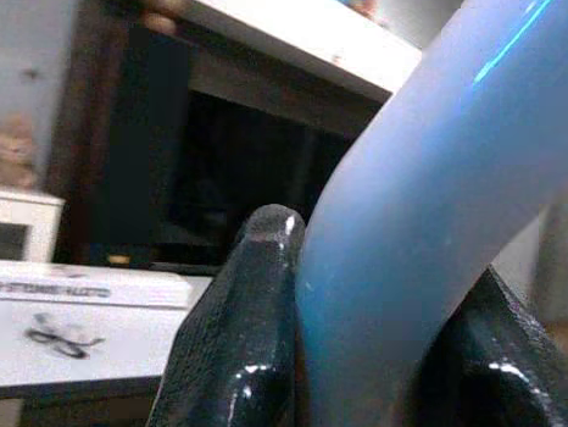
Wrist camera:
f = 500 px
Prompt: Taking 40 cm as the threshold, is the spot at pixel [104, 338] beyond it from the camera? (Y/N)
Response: Y

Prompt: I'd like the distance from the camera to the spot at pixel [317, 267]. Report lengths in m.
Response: Depth: 0.064 m.

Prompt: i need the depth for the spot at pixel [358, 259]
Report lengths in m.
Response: Around 0.060 m.

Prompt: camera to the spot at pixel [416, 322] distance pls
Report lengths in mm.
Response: Approximately 61 mm.

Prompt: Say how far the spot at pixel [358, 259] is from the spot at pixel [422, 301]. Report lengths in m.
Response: 0.009 m or so.

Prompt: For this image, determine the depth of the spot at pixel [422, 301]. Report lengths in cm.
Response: Roughly 6.0 cm.

